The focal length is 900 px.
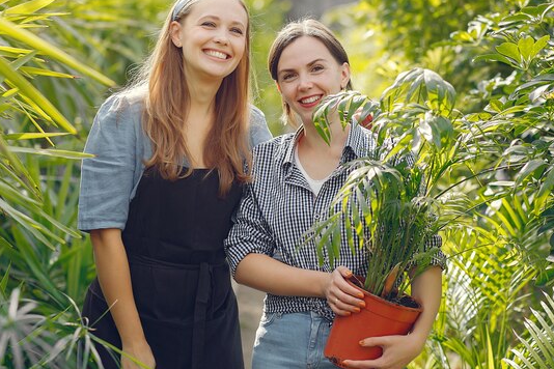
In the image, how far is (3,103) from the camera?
2.48 metres

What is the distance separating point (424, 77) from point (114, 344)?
1.34 metres

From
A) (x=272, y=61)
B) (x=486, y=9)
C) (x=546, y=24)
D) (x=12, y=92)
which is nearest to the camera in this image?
(x=12, y=92)

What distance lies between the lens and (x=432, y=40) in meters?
4.73

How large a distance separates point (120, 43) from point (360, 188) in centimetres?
441

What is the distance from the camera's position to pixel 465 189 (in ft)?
13.2

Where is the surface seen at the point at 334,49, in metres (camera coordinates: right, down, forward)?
(0.19, -0.44, 2.94)

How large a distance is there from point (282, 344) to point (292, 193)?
1.54 feet

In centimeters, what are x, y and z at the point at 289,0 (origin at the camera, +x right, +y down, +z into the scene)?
(18, -258, 1260)

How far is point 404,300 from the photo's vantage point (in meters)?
2.69

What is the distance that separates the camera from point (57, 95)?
4.50 metres

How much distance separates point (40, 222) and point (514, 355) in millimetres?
2001

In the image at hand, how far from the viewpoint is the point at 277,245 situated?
2829 mm

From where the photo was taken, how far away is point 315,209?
9.09 ft

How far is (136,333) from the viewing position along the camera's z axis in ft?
9.16

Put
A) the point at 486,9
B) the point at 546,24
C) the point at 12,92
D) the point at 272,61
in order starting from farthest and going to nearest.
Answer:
the point at 486,9
the point at 546,24
the point at 272,61
the point at 12,92

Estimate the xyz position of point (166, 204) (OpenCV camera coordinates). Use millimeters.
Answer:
(-351, 64, 2861)

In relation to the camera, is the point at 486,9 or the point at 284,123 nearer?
the point at 284,123

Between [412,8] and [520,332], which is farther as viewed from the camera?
[412,8]

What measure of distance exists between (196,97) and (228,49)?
0.20 metres

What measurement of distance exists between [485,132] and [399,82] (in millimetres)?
431

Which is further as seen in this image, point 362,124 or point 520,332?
point 520,332

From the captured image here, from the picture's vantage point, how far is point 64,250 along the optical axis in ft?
13.3
